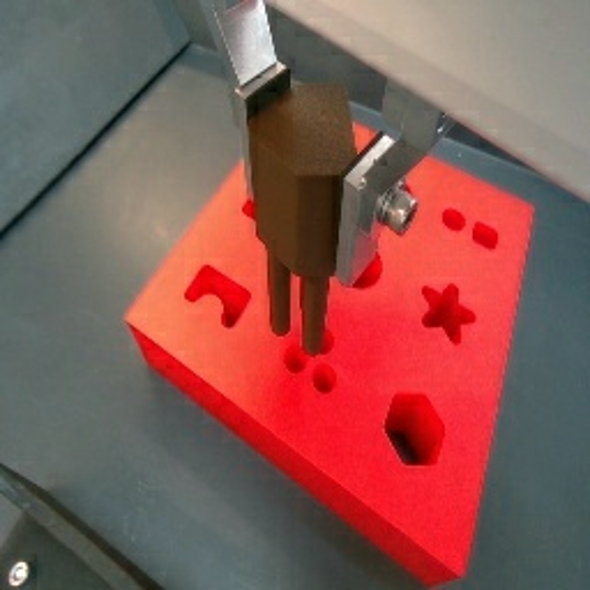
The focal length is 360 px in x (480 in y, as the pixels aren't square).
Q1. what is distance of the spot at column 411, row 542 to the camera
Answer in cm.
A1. Around 18.7 centimetres.

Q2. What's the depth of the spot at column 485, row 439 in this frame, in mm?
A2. Around 206 millimetres.

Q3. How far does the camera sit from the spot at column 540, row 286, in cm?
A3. Around 31.8 centimetres.

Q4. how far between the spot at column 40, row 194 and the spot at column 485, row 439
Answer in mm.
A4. Around 415 millimetres.

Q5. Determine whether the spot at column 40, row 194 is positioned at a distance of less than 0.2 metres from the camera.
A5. No.

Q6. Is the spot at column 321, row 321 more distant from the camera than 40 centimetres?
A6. No.

